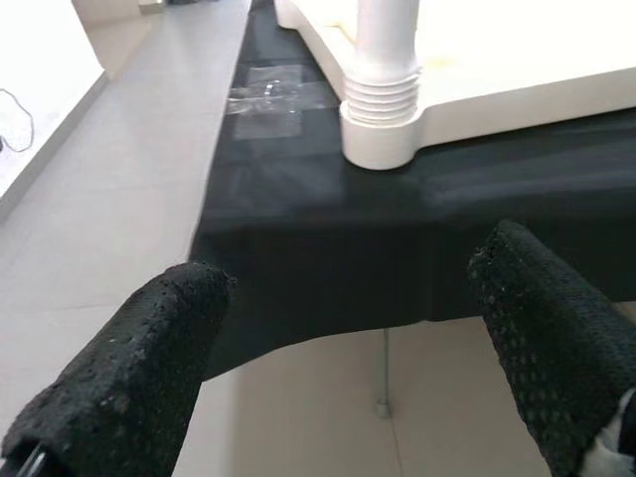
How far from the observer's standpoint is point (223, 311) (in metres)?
0.100

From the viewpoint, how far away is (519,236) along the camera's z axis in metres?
0.087

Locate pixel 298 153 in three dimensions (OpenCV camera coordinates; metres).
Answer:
(-0.018, -0.066, 0.306)

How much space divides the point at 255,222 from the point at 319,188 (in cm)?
5.0

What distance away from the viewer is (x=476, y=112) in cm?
27.7

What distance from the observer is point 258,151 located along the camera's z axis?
0.312 m

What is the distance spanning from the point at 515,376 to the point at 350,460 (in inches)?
32.99

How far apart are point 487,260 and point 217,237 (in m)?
0.190

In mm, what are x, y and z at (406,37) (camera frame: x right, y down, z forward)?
(47, -113, 223)

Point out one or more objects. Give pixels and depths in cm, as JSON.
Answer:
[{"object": "ribbed collar", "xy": [383, 99], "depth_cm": 24.4}]

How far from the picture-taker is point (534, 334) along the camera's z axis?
73 mm

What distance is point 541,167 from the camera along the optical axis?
273 millimetres

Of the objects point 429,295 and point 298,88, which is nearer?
point 429,295

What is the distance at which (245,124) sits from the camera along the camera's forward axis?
1.129 ft

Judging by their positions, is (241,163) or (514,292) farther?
(241,163)

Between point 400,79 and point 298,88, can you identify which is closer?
point 400,79

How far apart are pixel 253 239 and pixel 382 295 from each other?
0.318 feet

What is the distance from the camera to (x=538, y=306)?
0.073 metres
